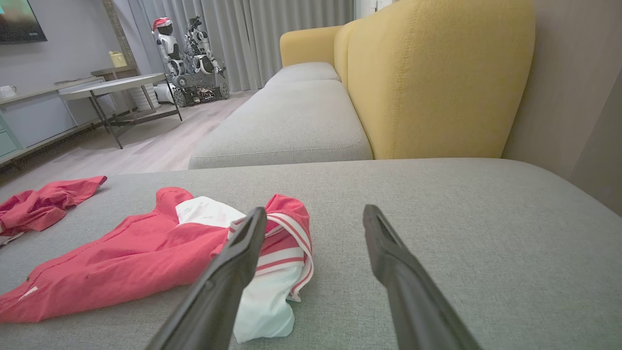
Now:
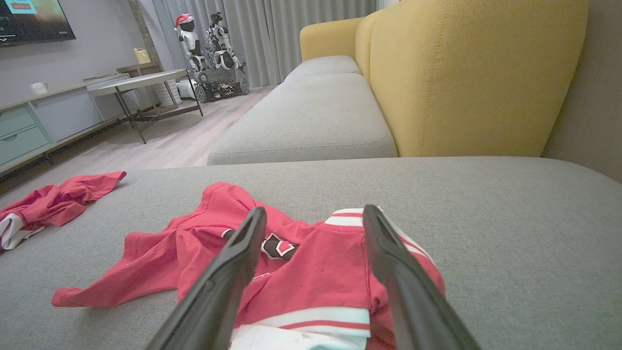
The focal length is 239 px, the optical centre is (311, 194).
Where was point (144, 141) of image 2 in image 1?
[120, 146]
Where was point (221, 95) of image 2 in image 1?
[201, 99]
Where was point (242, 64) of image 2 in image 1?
[222, 68]
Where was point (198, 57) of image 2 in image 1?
[176, 61]
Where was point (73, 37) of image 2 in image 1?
[44, 38]
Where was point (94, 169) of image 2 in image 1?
[67, 176]
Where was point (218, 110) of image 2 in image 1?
[198, 114]
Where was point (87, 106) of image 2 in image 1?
[59, 110]
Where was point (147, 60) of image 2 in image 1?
[124, 63]
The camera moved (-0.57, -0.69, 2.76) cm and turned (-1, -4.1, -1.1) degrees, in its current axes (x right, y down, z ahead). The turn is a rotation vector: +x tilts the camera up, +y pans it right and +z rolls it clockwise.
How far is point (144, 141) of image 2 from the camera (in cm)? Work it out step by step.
In image 1: (120, 146)
Lens distortion: small
Corrected for the turn = (120, 146) rotated by (1, 4.1, 1.1) degrees = (147, 141)
Parallax in x = 147 - 144 = 3 px, too small to triangulate
Depth ≈ 193.9 cm
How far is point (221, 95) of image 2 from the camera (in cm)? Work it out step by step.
In image 1: (201, 99)
Lens distortion: small
Corrected for the turn = (201, 99) rotated by (1, 4.1, 1.1) degrees = (222, 95)
Parallax in x = 222 - 221 = 1 px, too small to triangulate
Depth ≈ 313.5 cm
